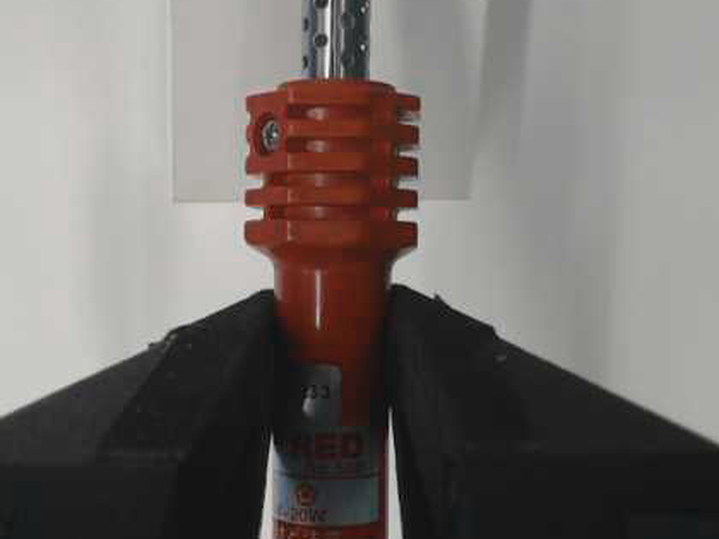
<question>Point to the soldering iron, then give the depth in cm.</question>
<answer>329,218, 15cm</answer>
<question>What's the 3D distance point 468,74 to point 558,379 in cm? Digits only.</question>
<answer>11</answer>
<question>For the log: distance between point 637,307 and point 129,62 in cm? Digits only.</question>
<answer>12</answer>
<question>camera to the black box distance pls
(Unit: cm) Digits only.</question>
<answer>Not in frame.</answer>
